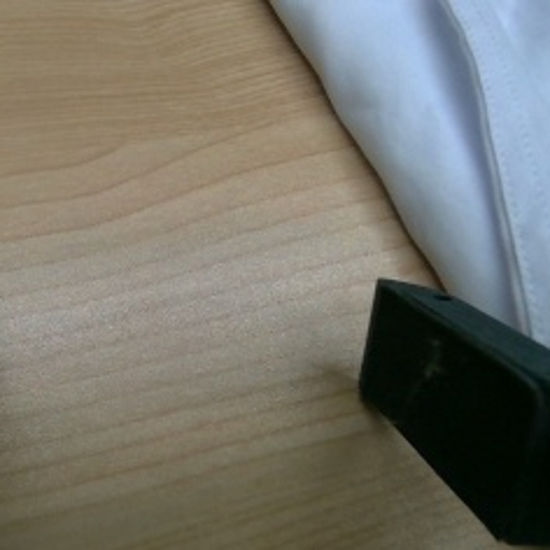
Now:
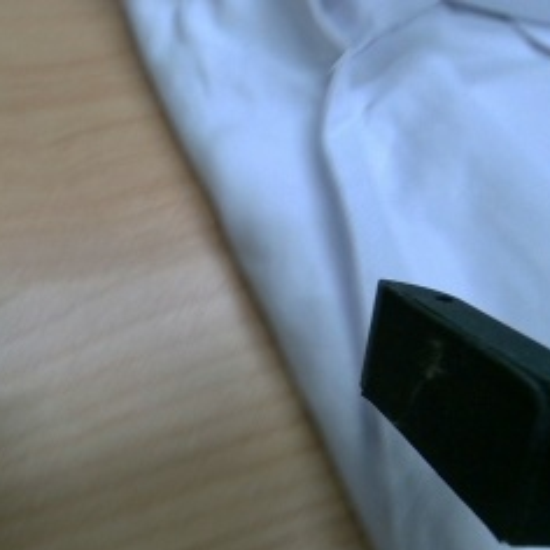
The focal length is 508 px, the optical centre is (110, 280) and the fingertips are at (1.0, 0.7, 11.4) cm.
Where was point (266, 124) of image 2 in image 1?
out of view
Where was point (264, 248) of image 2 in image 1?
[374, 95]
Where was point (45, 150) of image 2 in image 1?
[137, 27]
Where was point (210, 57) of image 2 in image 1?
out of view
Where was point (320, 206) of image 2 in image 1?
[436, 48]
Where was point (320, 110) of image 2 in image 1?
out of view
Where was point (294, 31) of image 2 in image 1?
out of view
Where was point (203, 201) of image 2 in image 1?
[303, 69]
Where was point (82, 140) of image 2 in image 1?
[175, 17]
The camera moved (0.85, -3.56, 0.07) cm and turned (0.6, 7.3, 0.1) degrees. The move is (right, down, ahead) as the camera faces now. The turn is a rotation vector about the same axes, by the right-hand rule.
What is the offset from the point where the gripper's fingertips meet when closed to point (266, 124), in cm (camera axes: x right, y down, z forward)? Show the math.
In image 1: out of view, so can't triangulate
Depth by eye ≈ 14.2 cm
Right of the camera = (x - centre x) × depth / focal length = (266 - 110) × 14.2 / 508 = 4.4 cm
Down from the camera = (y - centre y) × depth / focal length = (124 - 280) × 14.2 / 508 = -4.4 cm
From the fingertips = (right, down, depth) - fingertips = (4.4, -4.4, 14.2) - (1.0, 0.7, 11.4) = (3.4, -5.1, 2.8) cm
Between the fingers? no
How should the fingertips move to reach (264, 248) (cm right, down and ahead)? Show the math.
In image 1: (374, 95)
Lens distortion: small
Without the rotation = (374, 95) rotated by (-0.6, -7.3, -0.1) degrees = (295, 111)
Parallax in y = 111 - 248 = -137 px
Pixels from centre = 111 - 280 = -169 px
Depth = (focal length × move down - pixels from centre × move ahead) / parallax = (508 × (-3.56) - (-169) × 0.07) / (-137) = (-1808.48 - (-11.83)) / (-137) = -1796.65 / (-137) = 13.1 cm
Right of the camera = (x - centre x) × depth / focal length = (264 - 110) × 13.1 / 508 = 4.0 cm
Down from the camera = (y - centre y) × depth / focal length = (248 - 280) × 13.1 / 508 = -0.8 cm
From the fingertips = (right, down, depth) - fingertips = (4.0, -0.8, 13.1) - (1.0, 0.7, 11.4) = (3.0, -1.5, 1.7) cm
Between the fingers? no
